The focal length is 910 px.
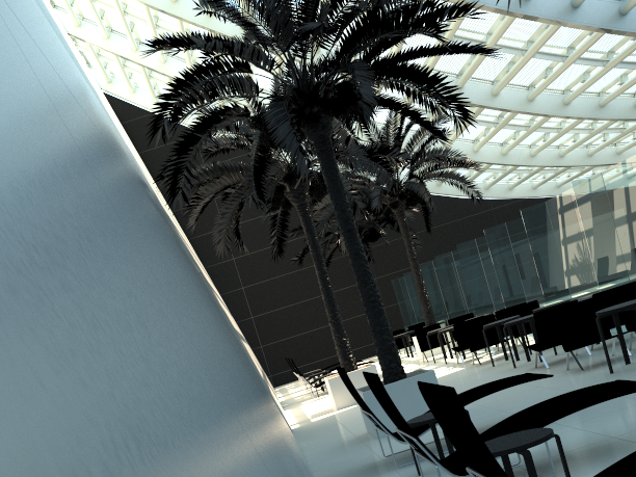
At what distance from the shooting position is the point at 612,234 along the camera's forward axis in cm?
1521

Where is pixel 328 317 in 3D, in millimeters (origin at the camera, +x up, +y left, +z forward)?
(-1558, -221, 18339)

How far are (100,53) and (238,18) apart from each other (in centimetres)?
2477

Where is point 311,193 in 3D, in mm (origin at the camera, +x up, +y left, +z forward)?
(873, 145, 19355)

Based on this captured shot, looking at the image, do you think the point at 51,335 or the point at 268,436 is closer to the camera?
the point at 51,335

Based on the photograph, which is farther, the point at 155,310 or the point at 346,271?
the point at 346,271

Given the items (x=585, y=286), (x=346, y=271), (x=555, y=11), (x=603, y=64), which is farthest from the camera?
(x=346, y=271)

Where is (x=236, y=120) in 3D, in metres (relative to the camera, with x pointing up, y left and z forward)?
(1.58, 1.13, 13.20)

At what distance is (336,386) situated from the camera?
58.5 feet

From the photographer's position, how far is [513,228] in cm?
2042

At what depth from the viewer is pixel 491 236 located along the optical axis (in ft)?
68.5

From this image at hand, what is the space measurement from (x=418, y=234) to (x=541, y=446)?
29944 mm

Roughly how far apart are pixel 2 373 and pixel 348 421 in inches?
579

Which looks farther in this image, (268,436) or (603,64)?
(603,64)

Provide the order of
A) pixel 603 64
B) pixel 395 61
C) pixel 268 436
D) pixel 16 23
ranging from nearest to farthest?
pixel 16 23 → pixel 268 436 → pixel 395 61 → pixel 603 64

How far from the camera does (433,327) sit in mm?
24303

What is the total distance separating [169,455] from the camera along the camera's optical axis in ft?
3.93

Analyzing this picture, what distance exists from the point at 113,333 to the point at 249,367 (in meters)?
9.48

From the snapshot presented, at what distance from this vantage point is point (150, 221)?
5789mm

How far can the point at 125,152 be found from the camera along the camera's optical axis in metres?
11.1

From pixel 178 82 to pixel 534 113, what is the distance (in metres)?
15.1

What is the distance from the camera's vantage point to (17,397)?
672mm

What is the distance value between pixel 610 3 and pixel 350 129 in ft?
24.2
